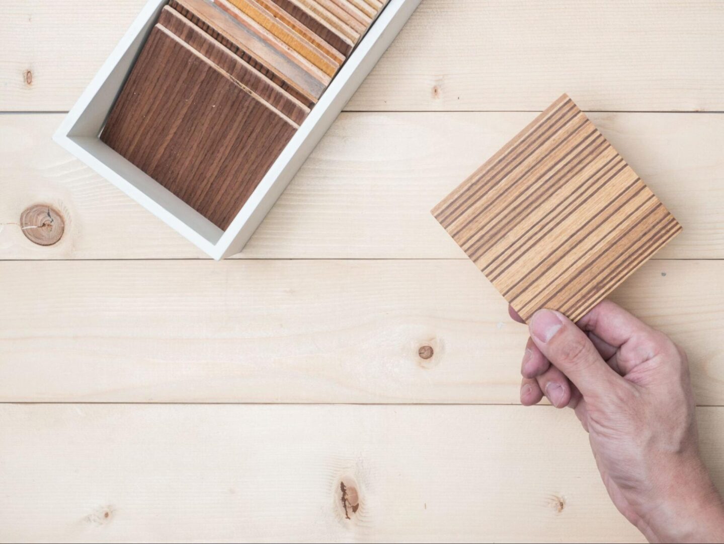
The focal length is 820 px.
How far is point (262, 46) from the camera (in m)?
0.437
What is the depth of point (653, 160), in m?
0.490
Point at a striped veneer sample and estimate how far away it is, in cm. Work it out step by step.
Location: (556, 216)
Edge pixels: (432, 212), (679, 225)
Apparent size = sqrt((679 - 432)^2 + (225 - 212)^2) = 247 px
True size: about 13.7 cm
Distance from the camera = focal length * true size / apparent size = 820 * 13.7 / 247 = 45.5 cm
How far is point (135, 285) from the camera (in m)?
0.507
